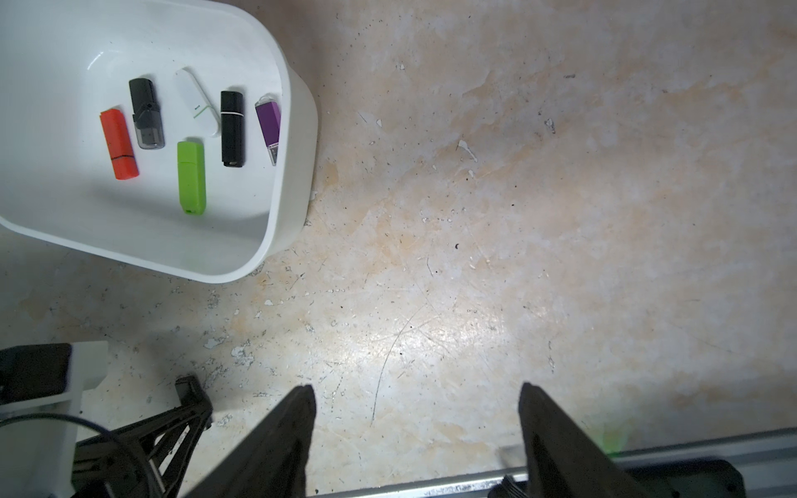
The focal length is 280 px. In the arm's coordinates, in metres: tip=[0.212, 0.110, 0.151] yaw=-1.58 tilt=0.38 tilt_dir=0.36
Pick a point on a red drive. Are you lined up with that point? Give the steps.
Red drive: pixel (112, 118)
Where the gripper would land: (429, 288)
Gap right in the picture ≈ -0.279 m
Gap up in the picture ≈ 0.135 m
Picture right, in the arm's axes = (cos(yaw), sin(yaw)) = (cos(-1.58), sin(-1.58)) = (-0.009, -1.000)
Picture up, in the arm's axes = (-sin(yaw), cos(yaw)) = (1.000, -0.009)
Move = gap right × picture right + gap up × picture up = -0.279 × (-0.009, -1.000) + 0.135 × (1.000, -0.009) = (0.138, 0.278) m
Goal = tip + move = (0.212, 0.110) + (0.138, 0.278) = (0.350, 0.388) m
Length of the move = √(0.138² + 0.278²) = 0.310 m
Lined up (within 0.02 m)? 0.310 ≥ 0.02, so no
